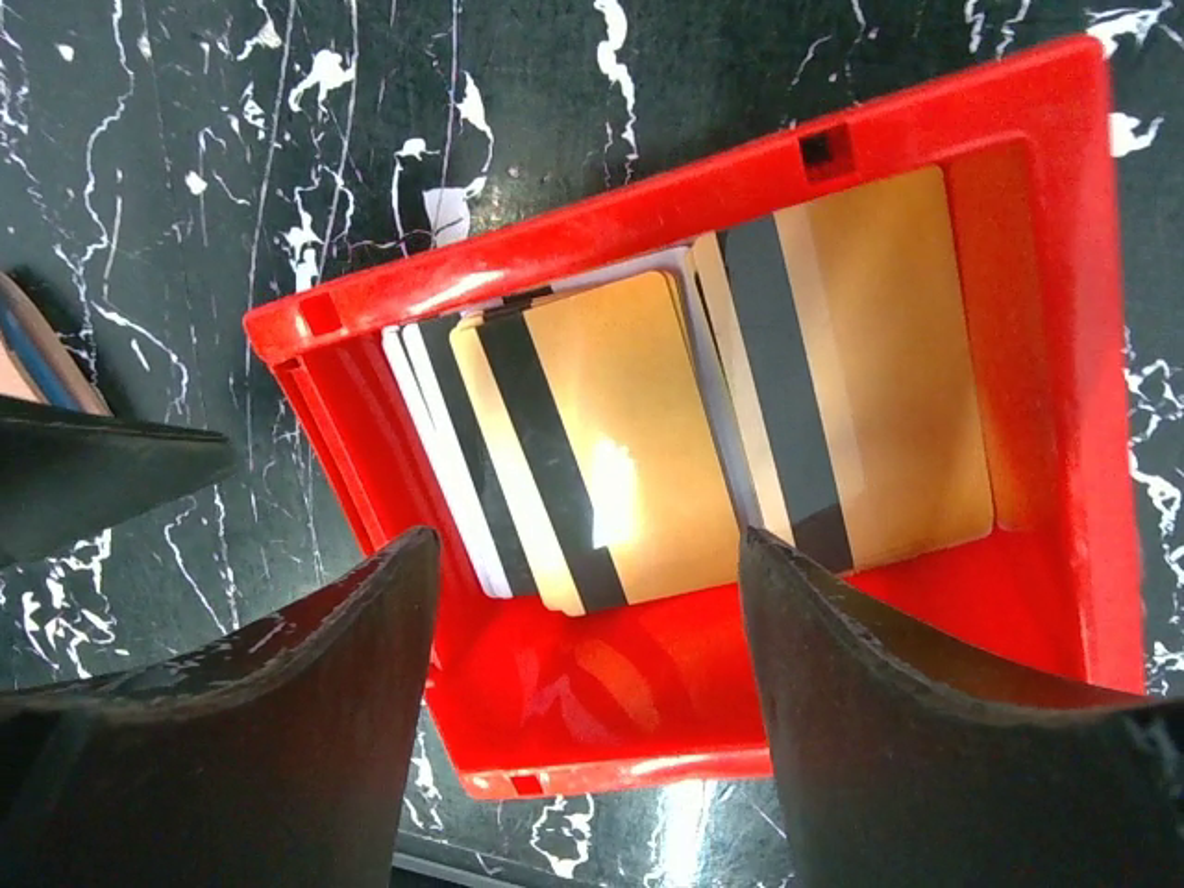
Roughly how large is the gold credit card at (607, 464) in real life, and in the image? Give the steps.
True size ≈ 8.5 cm
Opposite edges: (559, 298), (646, 600)
Apparent size = √((646 − 559)² + (600 − 298)²) = 314 px
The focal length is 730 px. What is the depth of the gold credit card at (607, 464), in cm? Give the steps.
Distance = focal length × true size / apparent size = 730 × 8.5 / 314 = 19.8 cm
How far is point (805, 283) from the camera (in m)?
0.16
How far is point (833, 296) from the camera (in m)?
0.16
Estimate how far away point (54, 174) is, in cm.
22.1
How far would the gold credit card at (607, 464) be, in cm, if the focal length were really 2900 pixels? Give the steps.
Distance = focal length × true size / apparent size = 2900 × 8.5 / 314 = 78.5 cm
